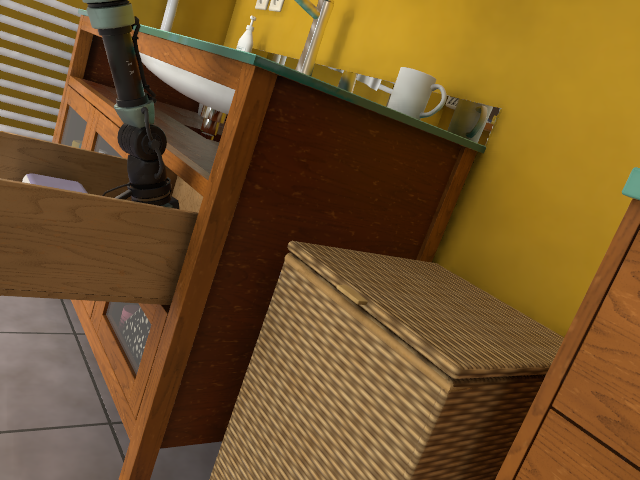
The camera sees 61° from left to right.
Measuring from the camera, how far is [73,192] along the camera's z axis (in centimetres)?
75.9

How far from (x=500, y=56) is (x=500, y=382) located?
72.9 centimetres

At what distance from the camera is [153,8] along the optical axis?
1.942 meters

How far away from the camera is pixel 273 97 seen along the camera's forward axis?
82.1 centimetres

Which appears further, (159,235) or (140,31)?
(140,31)

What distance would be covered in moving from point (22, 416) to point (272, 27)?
1389 millimetres

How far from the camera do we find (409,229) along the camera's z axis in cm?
110.1

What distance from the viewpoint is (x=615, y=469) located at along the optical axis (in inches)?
21.01

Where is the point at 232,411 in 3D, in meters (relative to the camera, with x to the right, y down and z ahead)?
(-0.166, 0.325, 1.024)

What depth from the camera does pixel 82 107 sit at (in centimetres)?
152.4

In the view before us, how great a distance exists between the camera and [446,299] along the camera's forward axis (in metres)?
0.846

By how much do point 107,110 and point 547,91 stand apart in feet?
3.290

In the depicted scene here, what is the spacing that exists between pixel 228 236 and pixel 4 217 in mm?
313

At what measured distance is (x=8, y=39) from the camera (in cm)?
168.6

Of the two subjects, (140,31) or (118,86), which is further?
(140,31)

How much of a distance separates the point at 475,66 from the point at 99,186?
0.822 m

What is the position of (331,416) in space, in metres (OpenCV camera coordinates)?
(0.016, 0.242, 0.741)

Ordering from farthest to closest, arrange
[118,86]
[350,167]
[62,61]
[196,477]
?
1. [62,61]
2. [196,477]
3. [350,167]
4. [118,86]

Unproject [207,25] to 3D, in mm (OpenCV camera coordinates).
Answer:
(-431, -821, 2068)

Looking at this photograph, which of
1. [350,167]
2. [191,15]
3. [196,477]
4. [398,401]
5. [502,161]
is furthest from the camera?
[191,15]

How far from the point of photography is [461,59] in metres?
1.188

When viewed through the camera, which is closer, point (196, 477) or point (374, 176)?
point (374, 176)

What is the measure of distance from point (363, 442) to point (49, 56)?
5.678ft
